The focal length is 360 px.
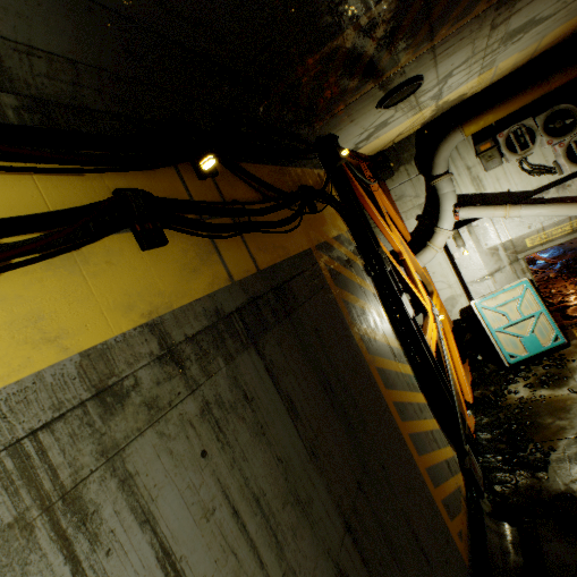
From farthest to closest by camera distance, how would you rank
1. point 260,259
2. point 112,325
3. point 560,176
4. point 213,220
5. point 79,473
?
point 560,176 → point 260,259 → point 213,220 → point 112,325 → point 79,473

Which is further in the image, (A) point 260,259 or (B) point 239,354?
(A) point 260,259

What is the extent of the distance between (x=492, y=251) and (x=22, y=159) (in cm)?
1149

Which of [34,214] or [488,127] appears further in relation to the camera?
[488,127]

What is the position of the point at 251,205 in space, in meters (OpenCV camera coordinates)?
(-0.37, -0.81, 3.53)

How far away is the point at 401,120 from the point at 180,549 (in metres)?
9.20

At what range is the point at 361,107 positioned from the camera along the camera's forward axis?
618 centimetres

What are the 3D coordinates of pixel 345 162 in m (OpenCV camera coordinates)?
(1.17, -2.65, 7.65)

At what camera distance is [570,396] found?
8.22 m

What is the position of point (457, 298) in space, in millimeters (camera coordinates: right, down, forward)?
(5226, 310, 11530)

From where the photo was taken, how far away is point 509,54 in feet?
25.0

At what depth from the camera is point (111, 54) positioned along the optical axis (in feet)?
7.64

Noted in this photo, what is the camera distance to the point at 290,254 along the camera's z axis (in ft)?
12.6

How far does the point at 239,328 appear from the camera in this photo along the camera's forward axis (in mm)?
2667

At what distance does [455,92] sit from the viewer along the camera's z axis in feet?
27.8

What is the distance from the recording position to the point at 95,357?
1.68m

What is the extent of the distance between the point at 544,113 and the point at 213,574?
11.4 meters

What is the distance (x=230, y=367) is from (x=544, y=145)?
10632 mm

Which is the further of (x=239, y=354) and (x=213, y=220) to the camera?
(x=213, y=220)

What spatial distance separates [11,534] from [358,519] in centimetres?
258

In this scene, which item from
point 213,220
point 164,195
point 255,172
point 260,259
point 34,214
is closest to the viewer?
point 34,214

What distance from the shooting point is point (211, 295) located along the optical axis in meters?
2.54

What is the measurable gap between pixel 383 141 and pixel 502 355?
265 inches
